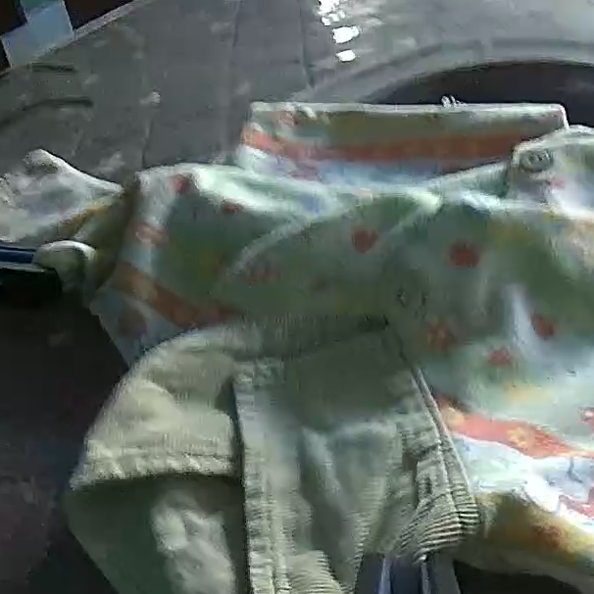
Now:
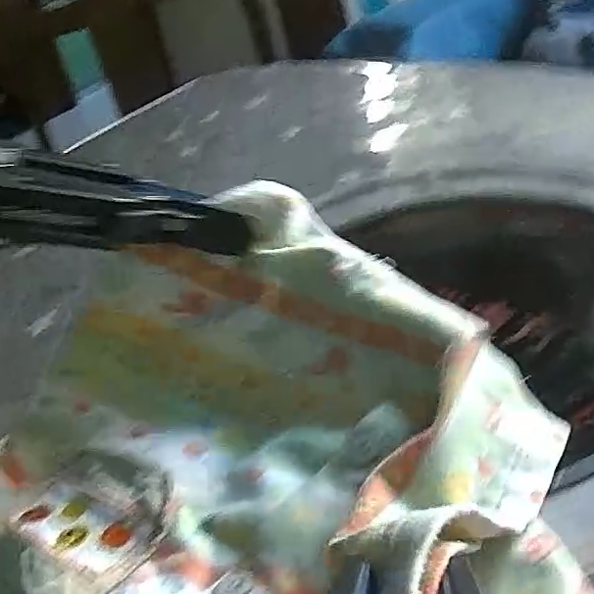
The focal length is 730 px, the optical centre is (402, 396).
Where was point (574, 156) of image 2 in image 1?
out of view
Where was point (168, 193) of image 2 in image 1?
moved
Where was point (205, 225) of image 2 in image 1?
moved
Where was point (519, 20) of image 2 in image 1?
out of view
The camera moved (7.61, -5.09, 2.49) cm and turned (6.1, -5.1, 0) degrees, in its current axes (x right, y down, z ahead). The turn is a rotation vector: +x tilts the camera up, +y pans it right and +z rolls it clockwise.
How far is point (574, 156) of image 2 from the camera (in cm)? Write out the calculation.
Match in image 1: out of view, so can't triangulate
Estimated depth: about 43.1 cm
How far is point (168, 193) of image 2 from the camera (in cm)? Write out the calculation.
Match in image 1: it moved, so can't triangulate
Estimated depth: about 25.3 cm
